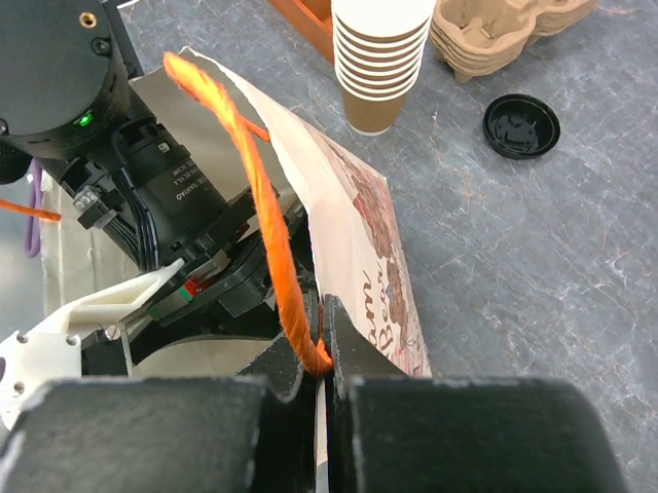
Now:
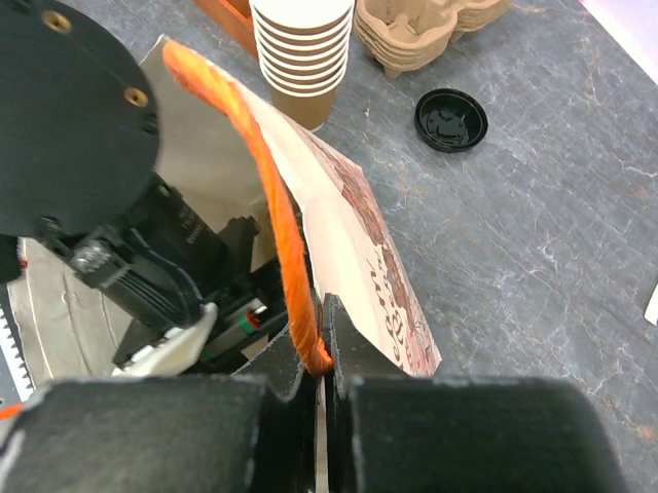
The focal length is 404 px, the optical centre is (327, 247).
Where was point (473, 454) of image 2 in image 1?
on the gripper
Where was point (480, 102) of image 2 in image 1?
[553, 108]
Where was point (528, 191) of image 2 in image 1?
[600, 202]
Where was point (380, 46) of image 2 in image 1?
[453, 51]
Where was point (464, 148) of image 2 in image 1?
[532, 155]
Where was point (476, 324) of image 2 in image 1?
[534, 334]
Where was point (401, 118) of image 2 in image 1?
[469, 123]
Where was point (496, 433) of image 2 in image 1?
on the gripper
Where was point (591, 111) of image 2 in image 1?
out of view
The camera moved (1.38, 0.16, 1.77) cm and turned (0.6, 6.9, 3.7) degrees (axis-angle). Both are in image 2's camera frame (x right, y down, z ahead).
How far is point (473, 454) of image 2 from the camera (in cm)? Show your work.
In image 1: it moves with the camera, so can't triangulate
Depth by eye ≈ 3.0 cm
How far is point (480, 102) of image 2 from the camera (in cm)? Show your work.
In image 1: (553, 108)
Lens distortion: small
With the camera's turn undone = (553, 108) rotated by (-0.6, -6.9, -3.7) degrees = (484, 108)
Disparity in y = 108 − 102 = 6 px, too small to triangulate
Depth by eye ≈ 52.3 cm
